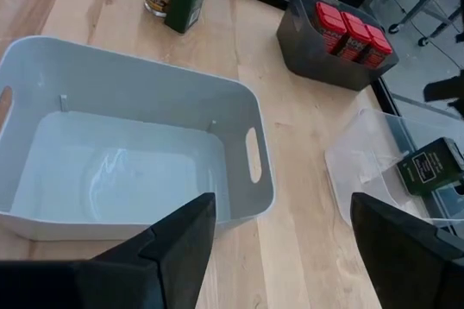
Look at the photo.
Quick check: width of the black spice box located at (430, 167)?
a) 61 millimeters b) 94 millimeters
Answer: a)
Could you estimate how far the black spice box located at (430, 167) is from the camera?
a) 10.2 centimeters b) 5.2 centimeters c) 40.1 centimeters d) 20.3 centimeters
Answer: c)
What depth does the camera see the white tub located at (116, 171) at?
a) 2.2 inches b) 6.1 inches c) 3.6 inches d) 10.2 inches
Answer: d)
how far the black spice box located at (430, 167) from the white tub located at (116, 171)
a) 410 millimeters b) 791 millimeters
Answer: a)
